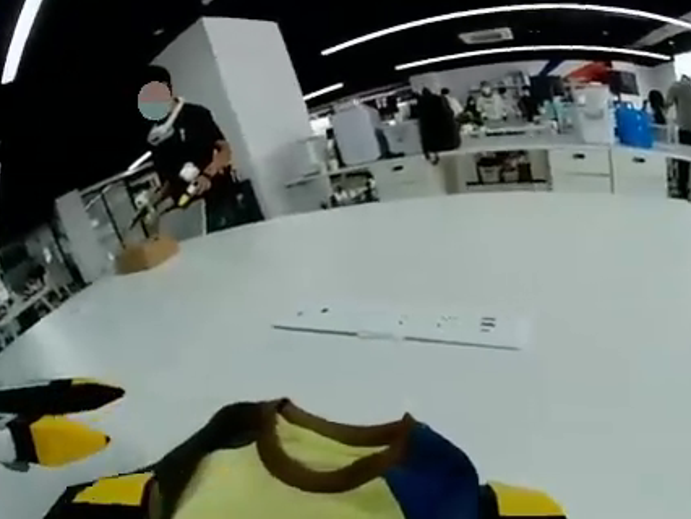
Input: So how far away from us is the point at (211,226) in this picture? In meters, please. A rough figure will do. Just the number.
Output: 1.54
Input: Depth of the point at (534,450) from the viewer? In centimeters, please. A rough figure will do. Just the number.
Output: 17
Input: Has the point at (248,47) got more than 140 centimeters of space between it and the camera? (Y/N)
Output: Y
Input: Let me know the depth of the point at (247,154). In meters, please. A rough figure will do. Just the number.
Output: 2.74
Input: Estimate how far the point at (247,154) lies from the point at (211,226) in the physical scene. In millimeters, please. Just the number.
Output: 1428
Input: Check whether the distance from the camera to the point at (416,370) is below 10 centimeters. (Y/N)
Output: N
